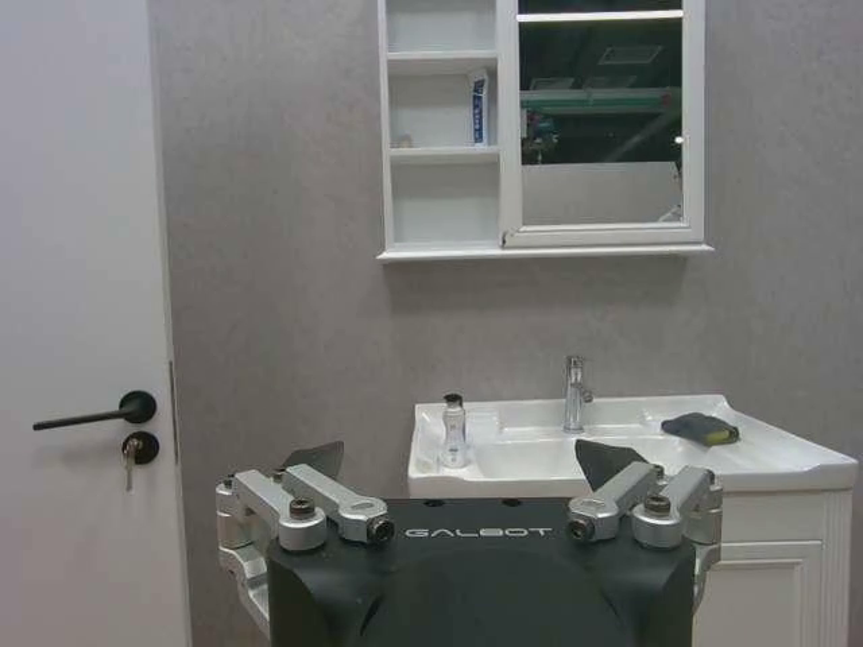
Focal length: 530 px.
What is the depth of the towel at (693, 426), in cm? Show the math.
Real size ≈ 15.4 cm
Edges: (665, 419), (737, 439)
Size in the image = sqrt((737 - 665)^2 + (439 - 419)^2) = 75 px
Depth = focal length * real size / size in the image = 530 * 15.4 / 75 = 108.8 cm
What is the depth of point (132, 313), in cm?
76.1
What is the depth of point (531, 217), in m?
1.196
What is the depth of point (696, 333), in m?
1.283
